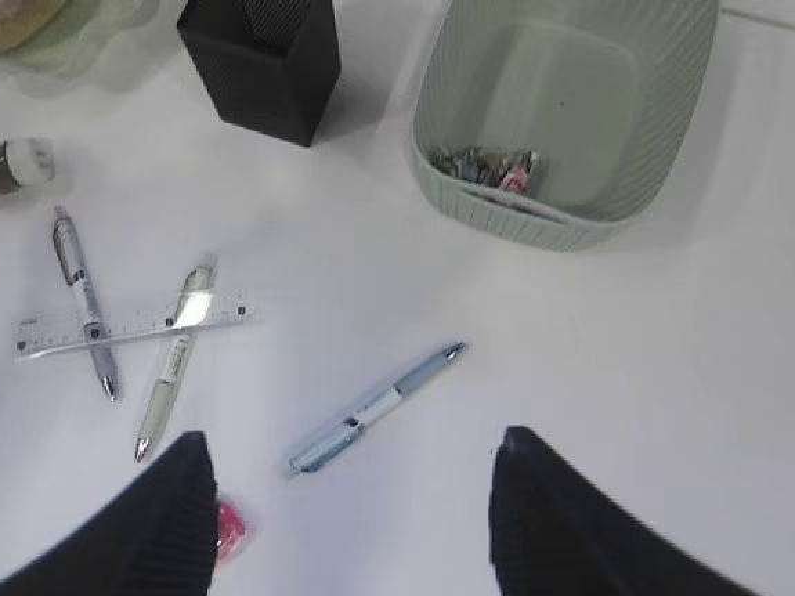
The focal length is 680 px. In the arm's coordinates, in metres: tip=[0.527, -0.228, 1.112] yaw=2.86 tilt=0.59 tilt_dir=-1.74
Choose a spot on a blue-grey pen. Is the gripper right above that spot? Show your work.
Blue-grey pen: pixel (351, 427)
Spot straight below the gripper: (378, 425)
Offset right in the image ≈ -0.017 m
Offset up in the image ≈ -0.002 m
Image right, in the arm's axes = (cos(yaw), sin(yaw)) = (cos(2.86), sin(2.86)) = (-0.961, 0.278)
Image up, in the arm's axes = (-sin(yaw), cos(yaw)) = (-0.278, -0.961)
Move = offset right × image right + offset up × image up = -0.017 × (-0.961, 0.278) + (-0.002) × (-0.278, -0.961) = (0.017, -0.003) m
Goal = tip + move = (0.527, -0.228) + (0.017, -0.003) = (0.544, -0.231) m
Length of the move = √(0.017² + (-0.003)²) = 0.017 m
Lined up (within 0.02 m)? 0.017 < 0.02, so yes
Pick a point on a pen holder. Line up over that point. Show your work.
Pen holder: pixel (263, 54)
Spot straight below the gripper: (378, 425)
Offset right in the image ≈ -0.063 m
Offset up in the image ≈ 0.216 m
Image right, in the arm's axes = (cos(yaw), sin(yaw)) = (cos(2.86), sin(2.86)) = (-0.961, 0.278)
Image up, in the arm's axes = (-sin(yaw), cos(yaw)) = (-0.278, -0.961)
Move = offset right × image right + offset up × image up = -0.063 × (-0.961, 0.278) + 0.216 × (-0.278, -0.961) = (0.000, -0.225) m
Goal = tip + move = (0.527, -0.228) + (0.000, -0.225) = (0.527, -0.453) m
Length of the move = √(0.000² + (-0.225)²) = 0.225 m
Lined up before moving (within 0.02 m)? 0.225 ≥ 0.02, so no
